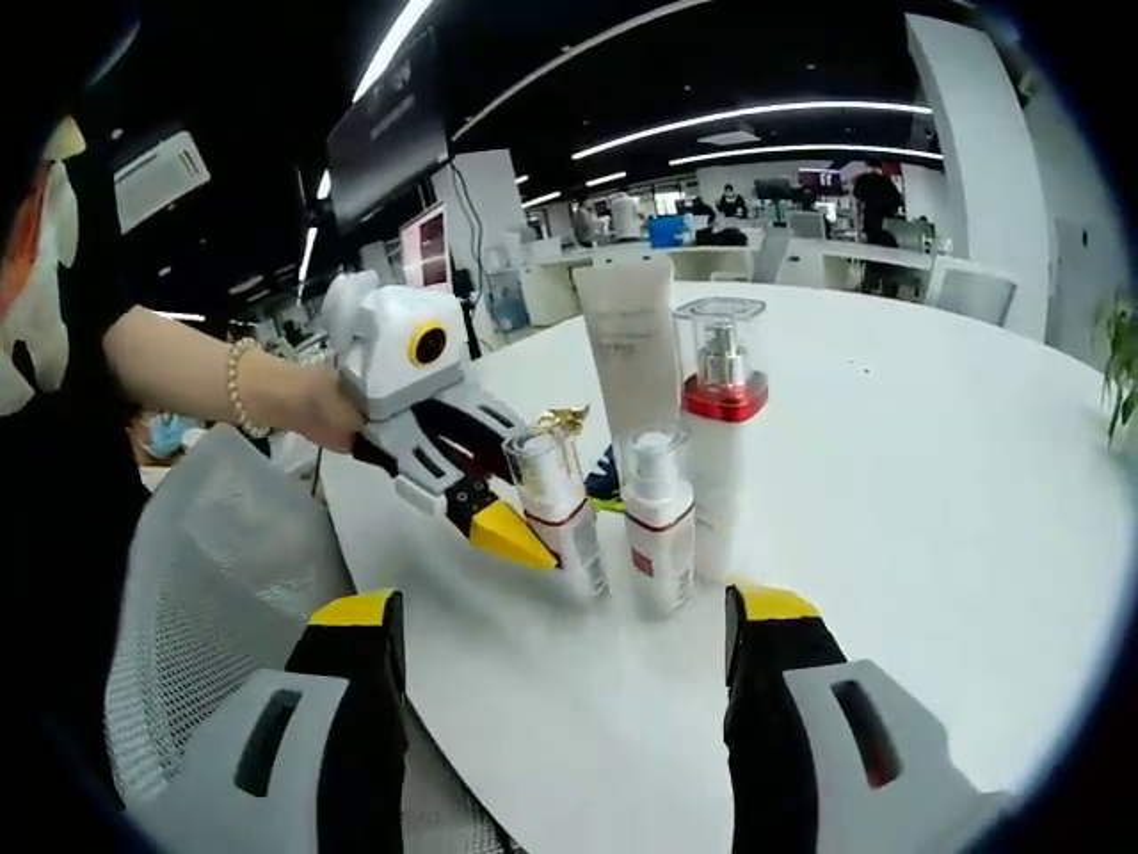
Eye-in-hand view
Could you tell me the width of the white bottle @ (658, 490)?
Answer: 0.031 m
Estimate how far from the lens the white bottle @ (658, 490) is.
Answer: 0.157 m
